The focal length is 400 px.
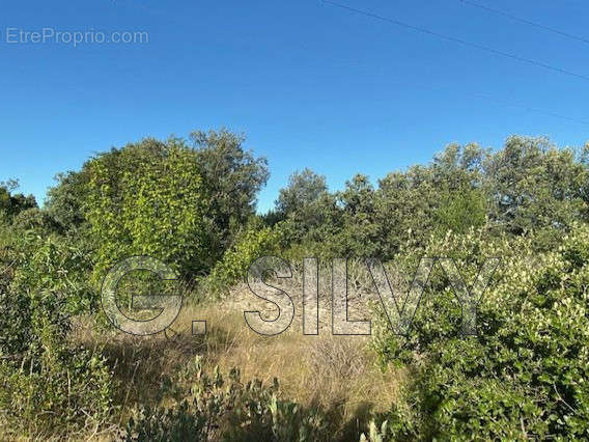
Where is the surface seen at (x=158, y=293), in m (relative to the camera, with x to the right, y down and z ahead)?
(-2.23, 1.18, 6.56)

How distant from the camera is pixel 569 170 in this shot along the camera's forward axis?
14.9m

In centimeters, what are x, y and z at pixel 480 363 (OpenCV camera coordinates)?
(116, 89, 248)

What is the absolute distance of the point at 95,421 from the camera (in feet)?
8.73

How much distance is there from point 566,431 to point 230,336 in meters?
3.85

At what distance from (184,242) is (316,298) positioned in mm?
2824

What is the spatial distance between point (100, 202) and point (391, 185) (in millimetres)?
8701

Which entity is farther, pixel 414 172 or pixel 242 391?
pixel 414 172

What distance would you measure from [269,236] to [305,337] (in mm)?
3148

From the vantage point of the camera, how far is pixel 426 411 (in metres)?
2.80

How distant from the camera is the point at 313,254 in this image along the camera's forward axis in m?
10.1

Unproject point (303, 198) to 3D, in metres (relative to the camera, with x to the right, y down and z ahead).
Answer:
(0.45, -1.14, 20.40)

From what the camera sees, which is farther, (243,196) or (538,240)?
(243,196)

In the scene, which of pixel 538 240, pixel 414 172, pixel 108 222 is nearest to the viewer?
pixel 108 222

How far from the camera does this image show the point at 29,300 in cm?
277

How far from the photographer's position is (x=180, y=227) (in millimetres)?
6842

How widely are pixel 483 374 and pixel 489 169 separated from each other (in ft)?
80.0

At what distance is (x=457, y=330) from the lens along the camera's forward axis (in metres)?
2.87

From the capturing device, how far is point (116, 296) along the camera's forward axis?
5481 mm

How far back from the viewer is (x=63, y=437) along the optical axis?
8.68 feet

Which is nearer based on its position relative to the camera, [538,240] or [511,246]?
[511,246]

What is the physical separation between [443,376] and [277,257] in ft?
21.9

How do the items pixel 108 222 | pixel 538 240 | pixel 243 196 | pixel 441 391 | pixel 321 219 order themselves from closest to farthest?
pixel 441 391 < pixel 108 222 < pixel 538 240 < pixel 321 219 < pixel 243 196
